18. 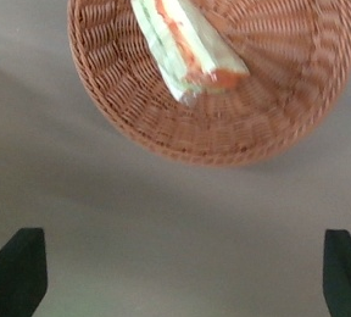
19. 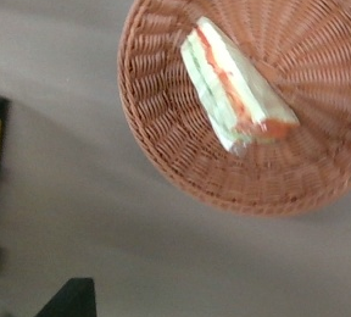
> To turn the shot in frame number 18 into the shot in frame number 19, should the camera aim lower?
no
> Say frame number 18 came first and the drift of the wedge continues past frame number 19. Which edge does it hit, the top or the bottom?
the bottom
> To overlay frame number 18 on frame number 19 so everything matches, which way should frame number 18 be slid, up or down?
down
